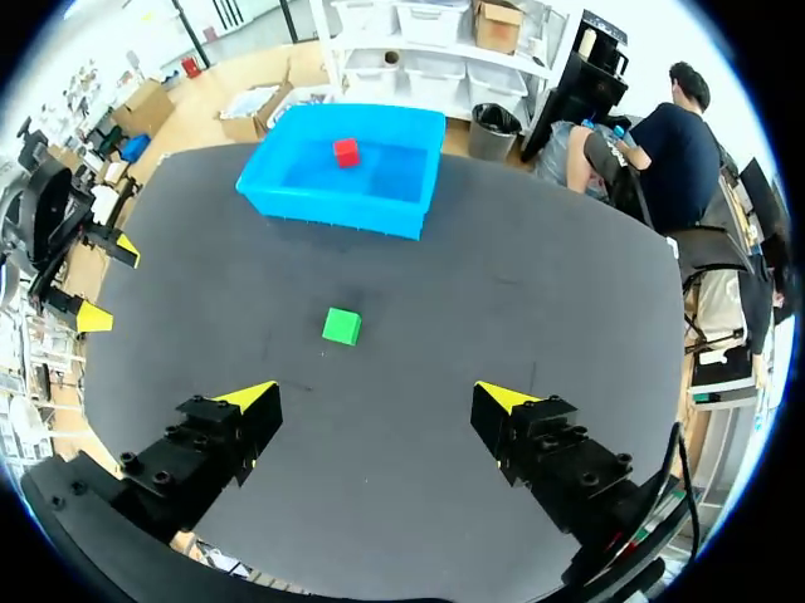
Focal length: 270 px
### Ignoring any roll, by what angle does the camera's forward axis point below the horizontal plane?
76 deg

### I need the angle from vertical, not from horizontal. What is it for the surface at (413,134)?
4 deg

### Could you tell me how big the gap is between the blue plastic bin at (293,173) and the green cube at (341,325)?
3.7 inches

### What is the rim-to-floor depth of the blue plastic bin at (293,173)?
2.7 inches

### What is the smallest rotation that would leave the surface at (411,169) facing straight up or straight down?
1 deg

